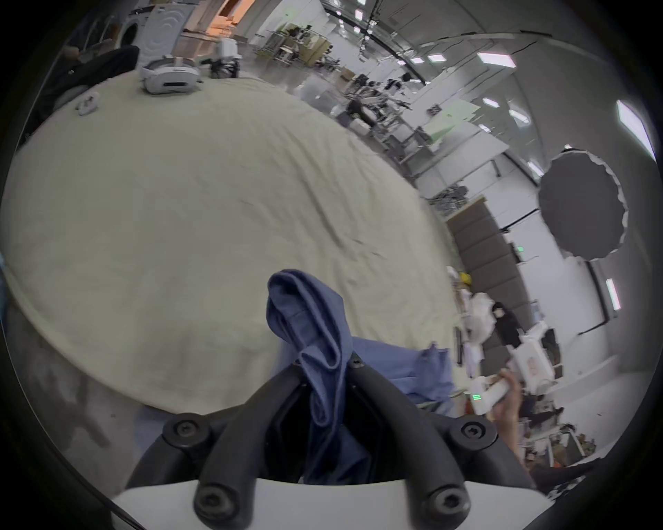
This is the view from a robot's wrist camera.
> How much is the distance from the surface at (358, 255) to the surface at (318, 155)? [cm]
around 34.4 centimetres
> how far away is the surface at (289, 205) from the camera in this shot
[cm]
around 36.4 centimetres
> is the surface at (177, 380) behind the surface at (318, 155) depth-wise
nope
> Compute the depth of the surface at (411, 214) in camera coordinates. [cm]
around 83.3 centimetres
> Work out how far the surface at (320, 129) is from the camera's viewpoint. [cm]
around 65.6 centimetres
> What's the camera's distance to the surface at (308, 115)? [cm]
around 67.2 centimetres
